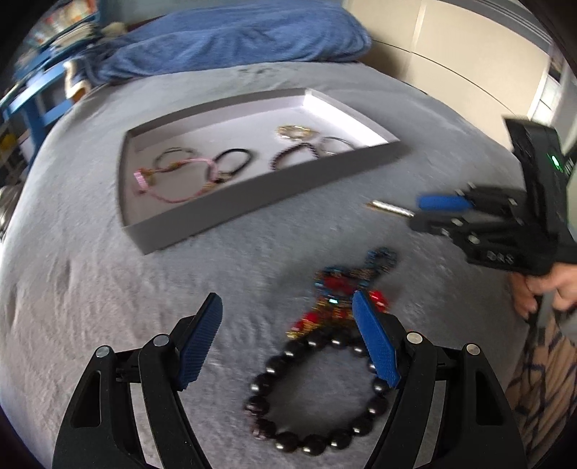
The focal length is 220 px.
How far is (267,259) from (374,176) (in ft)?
0.519

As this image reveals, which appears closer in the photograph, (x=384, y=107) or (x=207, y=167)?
(x=207, y=167)

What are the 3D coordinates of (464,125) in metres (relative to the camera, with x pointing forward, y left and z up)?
(0.460, -0.546, 0.350)

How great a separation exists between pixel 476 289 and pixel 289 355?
0.181 metres

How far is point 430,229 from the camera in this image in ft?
0.540

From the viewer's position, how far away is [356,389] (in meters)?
0.108

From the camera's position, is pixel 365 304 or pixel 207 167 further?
pixel 207 167

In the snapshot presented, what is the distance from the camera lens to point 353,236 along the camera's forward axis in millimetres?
178

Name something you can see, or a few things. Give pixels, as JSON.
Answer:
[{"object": "black bracelet", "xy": [317, 393]}]

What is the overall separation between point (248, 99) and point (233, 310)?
0.949 ft

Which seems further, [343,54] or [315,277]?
[343,54]

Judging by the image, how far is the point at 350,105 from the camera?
38.3 centimetres

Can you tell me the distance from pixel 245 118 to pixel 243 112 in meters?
0.010

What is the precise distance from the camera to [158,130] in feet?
0.767

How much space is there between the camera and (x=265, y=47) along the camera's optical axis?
66.3cm

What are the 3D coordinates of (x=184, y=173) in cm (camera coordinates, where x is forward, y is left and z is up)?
(20.8, 10.9, 6.8)

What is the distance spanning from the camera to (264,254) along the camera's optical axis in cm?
16.1

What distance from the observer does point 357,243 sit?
0.174 m
